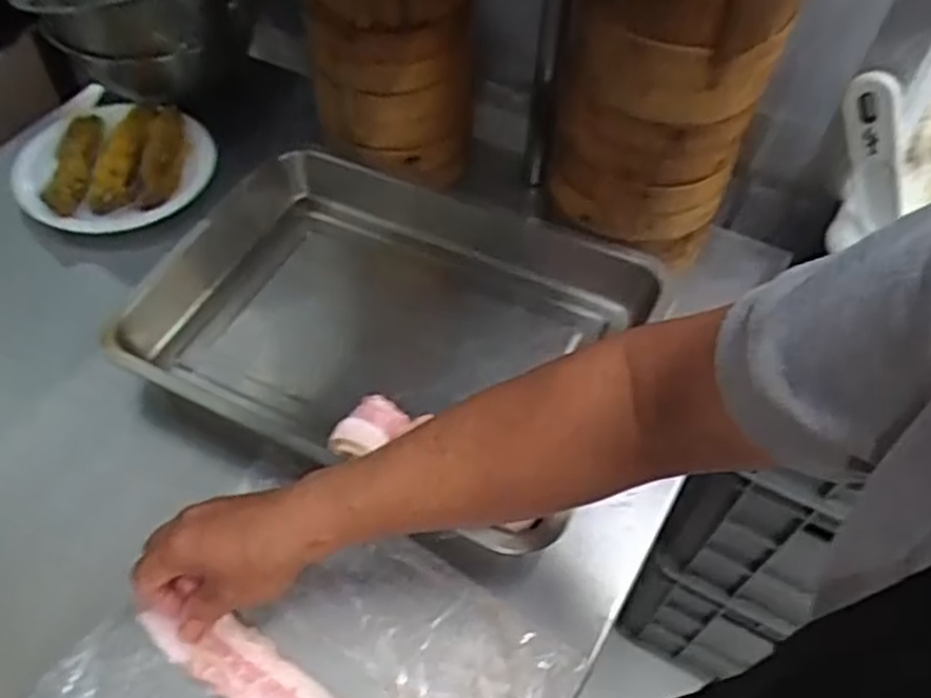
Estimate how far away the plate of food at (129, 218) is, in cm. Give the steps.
Edge pixels: (10, 167), (216, 166)
Real size ~ 19.2 cm
Size in pixels = sqrt((216 - 10)**2 + (167 - 166)**2) = 206 px
Focal length ~ 750 px
Distance from the camera = focal length * real size / size in pixels = 750 * 19.2 / 206 = 69.9 cm
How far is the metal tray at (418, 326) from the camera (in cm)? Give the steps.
Edge pixels: (106, 344), (662, 274)
Real size ~ 45.4 cm
Size in pixels = sqrt((662 - 106)**2 + (344 - 274)**2) = 560 px
Distance from the camera = focal length * real size / size in pixels = 750 * 45.4 / 560 = 60.8 cm
